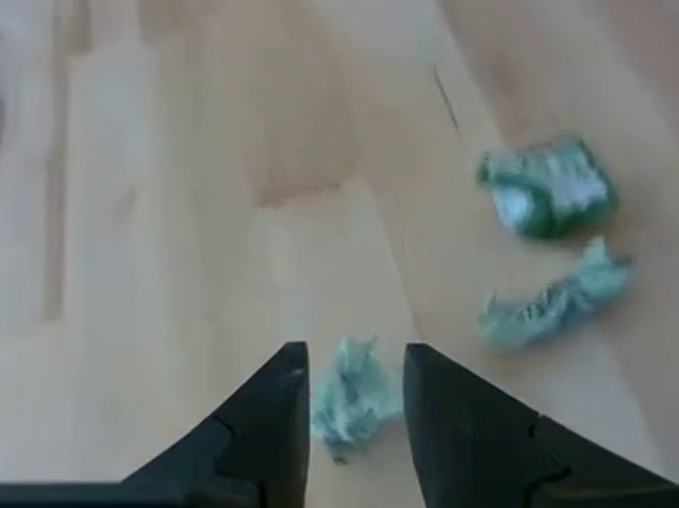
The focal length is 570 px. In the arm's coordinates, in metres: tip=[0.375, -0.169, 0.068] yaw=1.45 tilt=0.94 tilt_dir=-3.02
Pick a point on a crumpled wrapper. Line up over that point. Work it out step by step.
Crumpled wrapper: at (352, 402)
Going straight down, the gripper lands at: (407, 442)
Gap right in the picture: about -0.011 m
Gap up in the picture: about 0.006 m
Picture right, in the arm's axes = (cos(yaw), sin(yaw)) = (cos(1.45), sin(1.45)) = (0.121, 0.993)
Picture up, in the arm's axes = (-sin(yaw), cos(yaw)) = (-0.993, 0.121)
Move = gap right * picture right + gap up * picture up = -0.011 * (0.121, 0.993) + 0.006 * (-0.993, 0.121) = (-0.007, -0.010) m
New position = tip + move = (0.375, -0.169) + (-0.007, -0.010) = (0.368, -0.179) m
Distance to move = sqrt((-0.007)^2 + (-0.010)^2) = 0.012 m
Lined up before the move (within 0.02 m)? 0.012 < 0.02, so yes
